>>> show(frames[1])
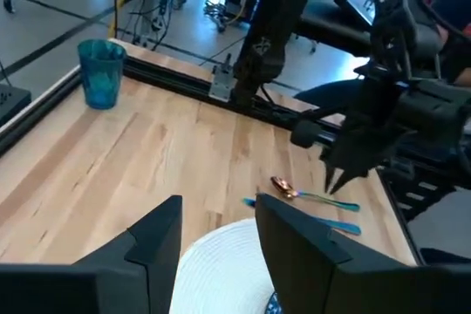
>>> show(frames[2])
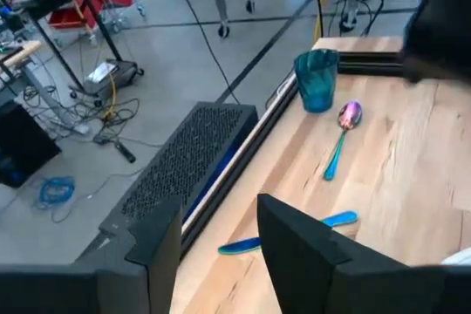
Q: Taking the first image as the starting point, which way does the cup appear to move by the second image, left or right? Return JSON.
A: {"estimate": "right"}
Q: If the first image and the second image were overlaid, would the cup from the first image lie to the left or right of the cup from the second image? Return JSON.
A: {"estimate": "left"}
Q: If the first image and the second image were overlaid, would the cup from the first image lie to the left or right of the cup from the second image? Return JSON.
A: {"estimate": "left"}
